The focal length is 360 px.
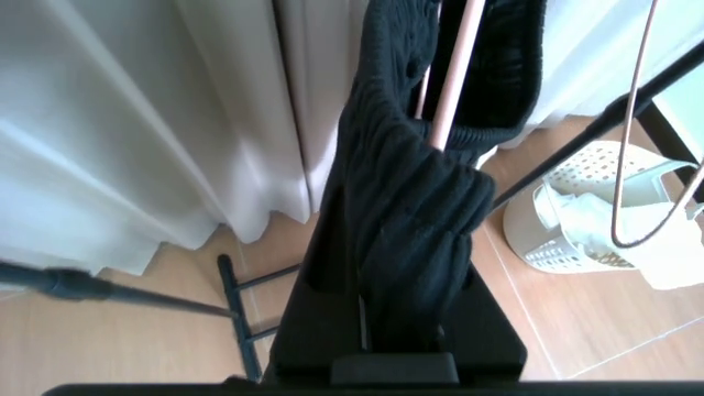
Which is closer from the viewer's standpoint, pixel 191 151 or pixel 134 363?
pixel 191 151

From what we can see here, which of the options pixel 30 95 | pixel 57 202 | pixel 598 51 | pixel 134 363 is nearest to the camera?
pixel 30 95

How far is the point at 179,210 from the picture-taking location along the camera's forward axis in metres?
0.911

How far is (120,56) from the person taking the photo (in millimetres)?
402

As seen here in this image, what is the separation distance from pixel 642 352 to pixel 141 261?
5.383 ft

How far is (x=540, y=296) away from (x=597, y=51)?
30.61 inches

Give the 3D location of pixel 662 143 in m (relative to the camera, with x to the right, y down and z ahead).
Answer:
(1.256, -0.207, 1.428)

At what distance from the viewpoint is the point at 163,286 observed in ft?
3.804

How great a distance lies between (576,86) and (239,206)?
1.014 m

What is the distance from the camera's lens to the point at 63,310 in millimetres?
1129

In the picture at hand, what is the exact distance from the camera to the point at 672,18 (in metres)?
0.885

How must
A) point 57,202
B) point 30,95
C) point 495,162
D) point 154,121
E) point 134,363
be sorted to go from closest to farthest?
1. point 30,95
2. point 154,121
3. point 57,202
4. point 134,363
5. point 495,162

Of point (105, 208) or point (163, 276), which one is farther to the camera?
point (163, 276)

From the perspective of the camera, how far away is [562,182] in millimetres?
1294

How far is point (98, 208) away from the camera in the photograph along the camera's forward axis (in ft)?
2.510

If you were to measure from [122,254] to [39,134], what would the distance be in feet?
1.962

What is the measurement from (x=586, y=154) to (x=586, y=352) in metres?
0.644

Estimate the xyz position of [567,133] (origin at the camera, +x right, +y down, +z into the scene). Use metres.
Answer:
(0.885, -0.252, 1.452)

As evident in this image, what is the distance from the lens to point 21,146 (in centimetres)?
50.0

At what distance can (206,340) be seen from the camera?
3.668ft

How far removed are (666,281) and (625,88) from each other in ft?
2.292

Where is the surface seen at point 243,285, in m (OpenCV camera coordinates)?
(-0.338, 0.289, 1.166)

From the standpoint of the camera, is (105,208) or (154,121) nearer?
(154,121)
